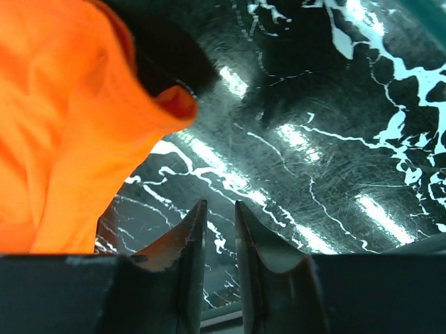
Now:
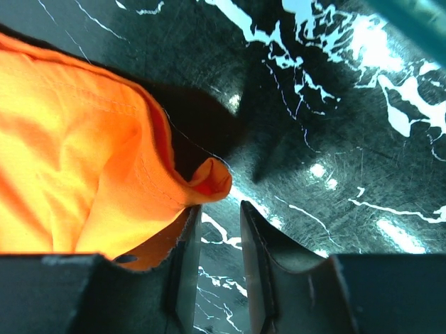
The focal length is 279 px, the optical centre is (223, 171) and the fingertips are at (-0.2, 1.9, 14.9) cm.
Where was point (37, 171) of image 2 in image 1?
[6, 97]
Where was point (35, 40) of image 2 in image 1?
out of view
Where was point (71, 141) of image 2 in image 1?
[38, 63]
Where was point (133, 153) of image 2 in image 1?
[102, 76]
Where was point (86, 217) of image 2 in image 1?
[57, 146]
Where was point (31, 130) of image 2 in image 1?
out of view
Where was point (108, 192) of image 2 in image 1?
[78, 119]
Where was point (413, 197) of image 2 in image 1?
[356, 122]
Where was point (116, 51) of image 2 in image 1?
out of view
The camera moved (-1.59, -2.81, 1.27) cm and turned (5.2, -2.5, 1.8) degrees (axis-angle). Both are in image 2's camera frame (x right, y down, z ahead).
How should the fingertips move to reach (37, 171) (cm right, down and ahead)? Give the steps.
Same point in image 1: (6, 97)
Lens distortion: small
Without the rotation = (6, 97) rotated by (-5.2, 2.5, -1.8) degrees = (27, 132)
Shift in y = 132 - 171 = -39 px
Pixels from centre = 132 - 171 = -39 px
Depth = (focal length * move down - pixels from centre * move ahead) / shift = (279 * (-2.81) - (-39) * 1.27) / (-39) = (-783.99 - (-49.53)) / (-39) = -734.46 / (-39) = 18.8 cm
Right of the camera ~ -12.7 cm
Down from the camera ~ 0.0 cm
Offset = (right, down, depth) - fingertips = (-12.7, 0.0, 18.8) - (-0.2, 1.9, 14.9) = (-12.5, -1.9, 3.9) cm
Would the fingertips close on that exact spot? no
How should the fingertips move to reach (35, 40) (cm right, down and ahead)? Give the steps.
Same point in image 1: out of view, so can't triangulate
Depth by eye ~ 14.3 cm
Right of the camera ~ -9.8 cm
Down from the camera ~ -6.8 cm
Offset = (right, down, depth) - fingertips = (-9.8, -6.8, 14.3) - (-0.2, 1.9, 14.9) = (-9.6, -8.7, -0.6) cm
Would the fingertips close on that exact spot? no
